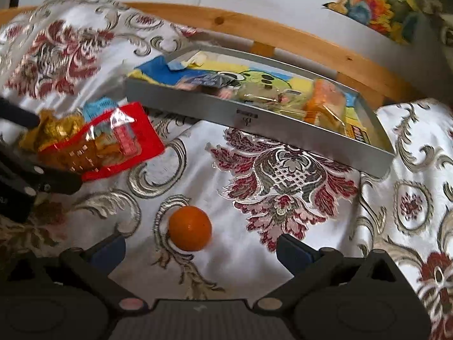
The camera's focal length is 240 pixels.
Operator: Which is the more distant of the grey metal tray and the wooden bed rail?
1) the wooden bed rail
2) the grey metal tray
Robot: 1
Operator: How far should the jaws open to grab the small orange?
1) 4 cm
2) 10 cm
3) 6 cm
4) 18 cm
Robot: 1
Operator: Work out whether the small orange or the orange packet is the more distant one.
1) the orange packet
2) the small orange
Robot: 1
